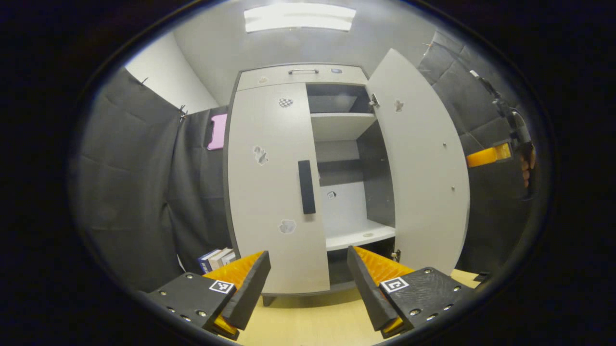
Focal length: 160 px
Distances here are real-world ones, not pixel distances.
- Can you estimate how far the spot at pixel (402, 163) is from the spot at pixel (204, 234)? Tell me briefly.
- About 1360 mm apart.
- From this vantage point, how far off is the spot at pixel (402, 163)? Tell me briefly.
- 403 mm from the camera.
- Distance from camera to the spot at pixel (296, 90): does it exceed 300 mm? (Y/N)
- Y
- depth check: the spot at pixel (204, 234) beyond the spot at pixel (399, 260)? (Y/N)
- Y
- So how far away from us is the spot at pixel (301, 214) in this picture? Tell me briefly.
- Roughly 419 mm.
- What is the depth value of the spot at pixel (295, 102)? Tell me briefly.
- Roughly 476 mm from the viewpoint.
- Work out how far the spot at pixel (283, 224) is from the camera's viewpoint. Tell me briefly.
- The spot at pixel (283, 224) sits about 417 mm away.
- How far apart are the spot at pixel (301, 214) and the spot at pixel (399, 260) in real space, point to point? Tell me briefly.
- Best guess: 404 mm.
